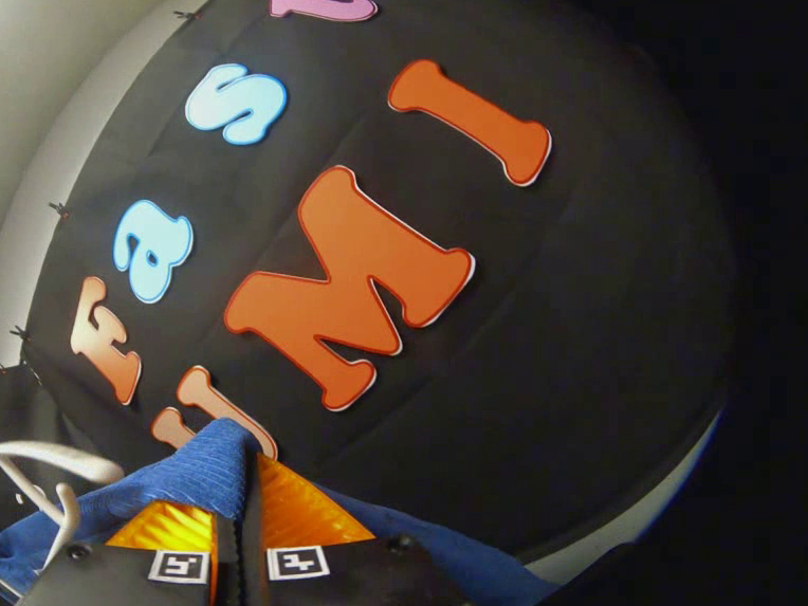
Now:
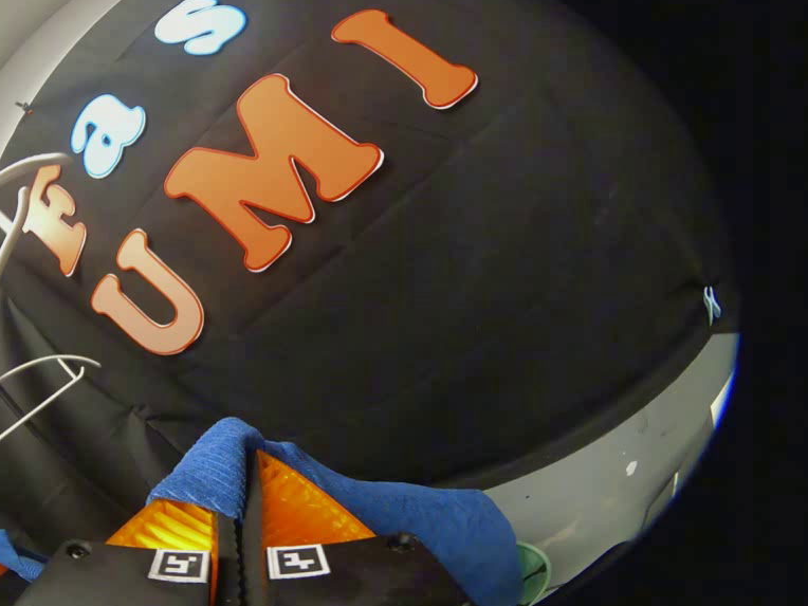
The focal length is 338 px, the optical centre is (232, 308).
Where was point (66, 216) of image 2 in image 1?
[117, 342]
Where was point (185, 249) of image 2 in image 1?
[253, 387]
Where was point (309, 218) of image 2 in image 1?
[395, 349]
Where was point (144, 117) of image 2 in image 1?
[191, 231]
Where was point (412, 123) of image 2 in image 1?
[498, 209]
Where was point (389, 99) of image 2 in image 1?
[469, 183]
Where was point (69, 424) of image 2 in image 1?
hidden
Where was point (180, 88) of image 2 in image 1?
[228, 189]
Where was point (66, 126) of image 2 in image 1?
[105, 237]
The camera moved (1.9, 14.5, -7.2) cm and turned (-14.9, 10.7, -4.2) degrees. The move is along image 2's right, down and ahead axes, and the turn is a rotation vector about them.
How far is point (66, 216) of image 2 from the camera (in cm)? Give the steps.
In image 1: (117, 342)
Lens distortion: too large to triangulate
Depth ≈ 81.2 cm
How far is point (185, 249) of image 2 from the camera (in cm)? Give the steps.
In image 1: (253, 387)
Lens distortion: too large to triangulate
Depth ≈ 72.0 cm
